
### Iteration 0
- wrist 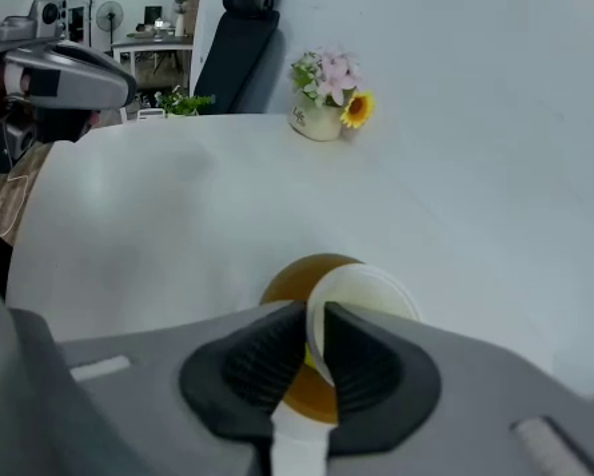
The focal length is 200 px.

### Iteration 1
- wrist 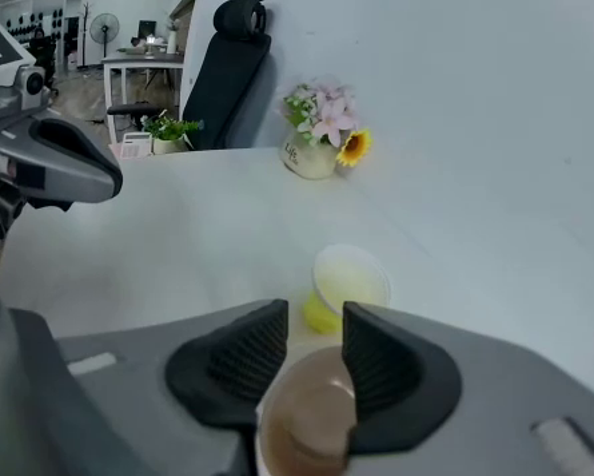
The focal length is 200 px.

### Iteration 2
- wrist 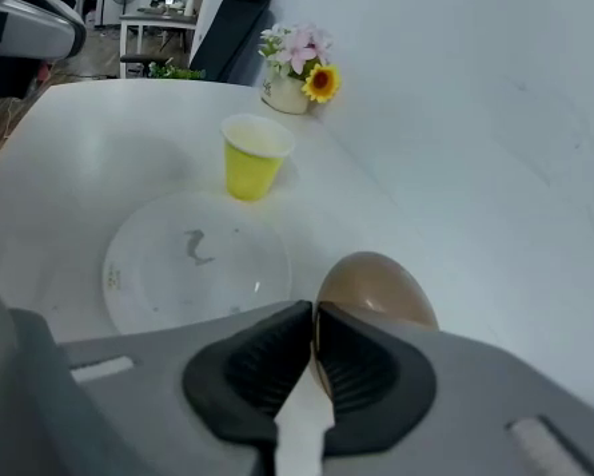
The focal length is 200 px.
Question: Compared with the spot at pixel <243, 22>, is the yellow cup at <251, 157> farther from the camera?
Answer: no

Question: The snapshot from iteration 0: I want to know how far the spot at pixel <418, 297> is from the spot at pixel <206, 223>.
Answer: ~273 mm

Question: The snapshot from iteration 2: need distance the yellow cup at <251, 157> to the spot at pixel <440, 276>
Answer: ~312 mm

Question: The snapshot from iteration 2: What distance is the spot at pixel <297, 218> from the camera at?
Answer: ~241 mm

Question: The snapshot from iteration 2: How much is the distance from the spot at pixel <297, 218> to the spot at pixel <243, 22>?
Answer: ~738 mm

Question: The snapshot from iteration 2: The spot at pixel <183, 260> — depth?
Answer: ~165 mm

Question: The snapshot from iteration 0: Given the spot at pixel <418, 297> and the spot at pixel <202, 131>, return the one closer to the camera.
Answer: the spot at pixel <418, 297>

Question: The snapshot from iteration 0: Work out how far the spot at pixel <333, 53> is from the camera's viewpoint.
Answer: ~289 mm

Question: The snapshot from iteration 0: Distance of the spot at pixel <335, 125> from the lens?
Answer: ~379 mm

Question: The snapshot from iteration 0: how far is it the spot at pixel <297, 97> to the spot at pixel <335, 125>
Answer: ~105 mm

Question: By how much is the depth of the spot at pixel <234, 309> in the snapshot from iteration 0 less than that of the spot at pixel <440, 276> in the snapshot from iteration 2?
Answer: 85 mm

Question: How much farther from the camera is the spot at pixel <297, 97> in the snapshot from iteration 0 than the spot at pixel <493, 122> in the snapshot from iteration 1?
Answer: 188 mm

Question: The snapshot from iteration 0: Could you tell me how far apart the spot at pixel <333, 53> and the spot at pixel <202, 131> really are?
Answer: ~299 mm

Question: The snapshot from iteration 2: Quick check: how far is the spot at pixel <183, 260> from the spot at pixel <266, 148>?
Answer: ~133 mm

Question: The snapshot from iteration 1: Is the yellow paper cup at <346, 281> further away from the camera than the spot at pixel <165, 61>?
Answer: no

